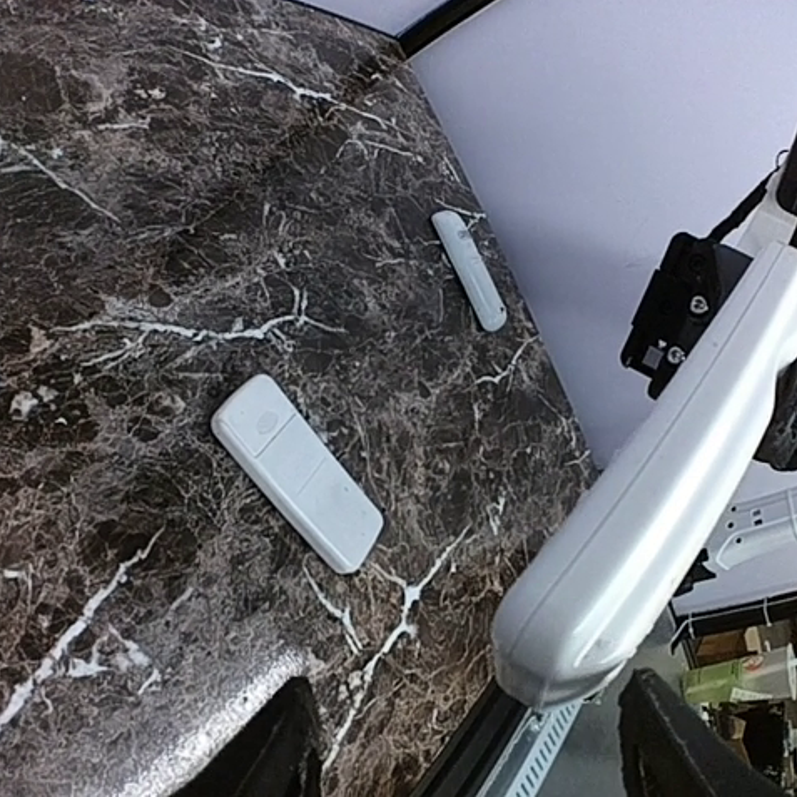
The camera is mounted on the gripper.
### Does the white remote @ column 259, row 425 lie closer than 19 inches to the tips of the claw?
yes

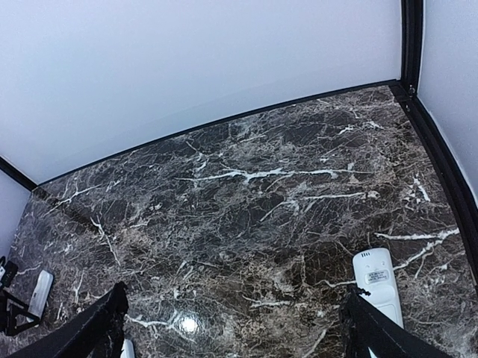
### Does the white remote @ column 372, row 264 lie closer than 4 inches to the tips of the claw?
no

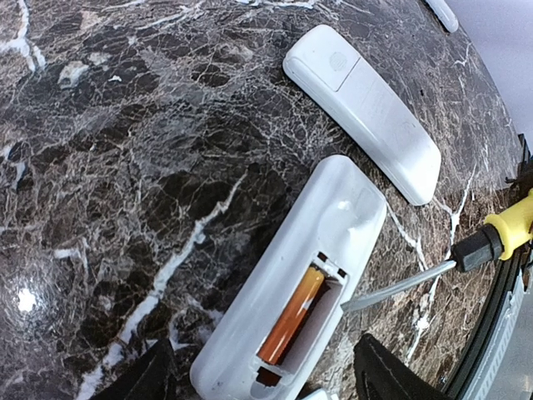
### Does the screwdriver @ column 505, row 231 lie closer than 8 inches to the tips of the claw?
yes

